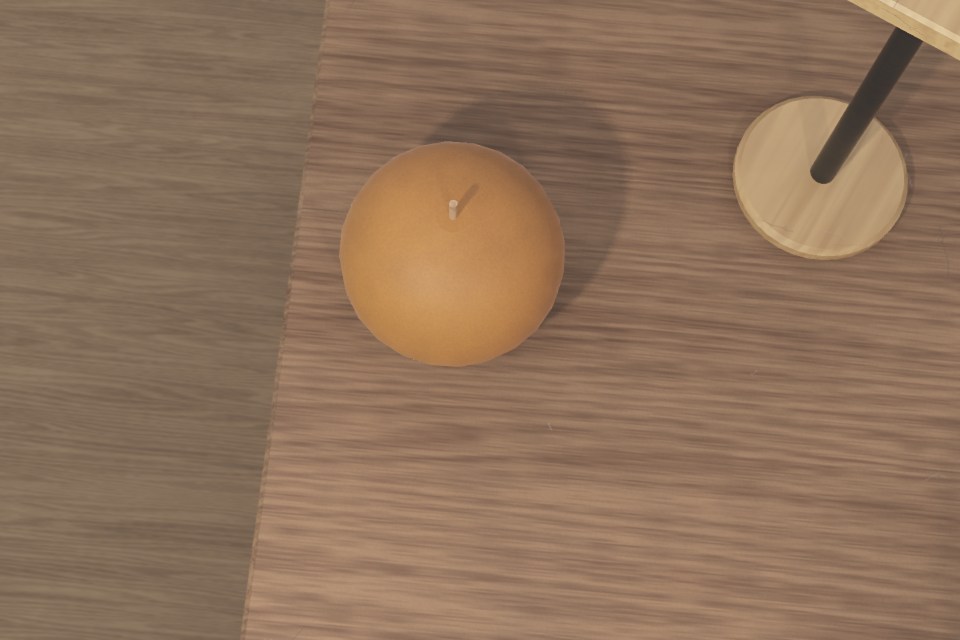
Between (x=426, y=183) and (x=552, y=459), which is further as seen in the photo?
(x=552, y=459)

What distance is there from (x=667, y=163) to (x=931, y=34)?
7.40 inches

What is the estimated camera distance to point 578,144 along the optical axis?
0.523 m

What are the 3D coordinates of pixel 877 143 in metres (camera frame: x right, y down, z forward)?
(0.143, -0.063, 0.517)

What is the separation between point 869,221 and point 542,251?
13.2 centimetres

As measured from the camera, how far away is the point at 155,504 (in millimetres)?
1133

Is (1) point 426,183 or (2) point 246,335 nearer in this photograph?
(1) point 426,183

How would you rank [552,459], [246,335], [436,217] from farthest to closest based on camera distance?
[246,335]
[552,459]
[436,217]

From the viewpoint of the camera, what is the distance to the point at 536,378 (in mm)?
496

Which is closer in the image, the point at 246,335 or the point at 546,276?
the point at 546,276

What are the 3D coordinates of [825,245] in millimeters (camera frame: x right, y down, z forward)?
(121, -26, 505)

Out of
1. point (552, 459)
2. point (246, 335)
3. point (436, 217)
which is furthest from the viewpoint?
point (246, 335)

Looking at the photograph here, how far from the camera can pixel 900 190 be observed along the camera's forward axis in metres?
0.512

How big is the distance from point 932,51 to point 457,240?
21.6 cm

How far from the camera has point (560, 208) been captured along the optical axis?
51.5 centimetres

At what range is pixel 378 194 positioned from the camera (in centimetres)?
45.1

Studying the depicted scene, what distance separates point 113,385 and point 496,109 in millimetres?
715

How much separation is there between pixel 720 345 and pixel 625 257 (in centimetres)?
4.6

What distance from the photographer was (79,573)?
3.659ft

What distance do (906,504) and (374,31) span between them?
254 mm

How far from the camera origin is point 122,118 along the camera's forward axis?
1.233 metres

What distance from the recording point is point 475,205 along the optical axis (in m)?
0.442

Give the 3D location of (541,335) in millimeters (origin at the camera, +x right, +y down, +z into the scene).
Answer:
(21, 5, 501)
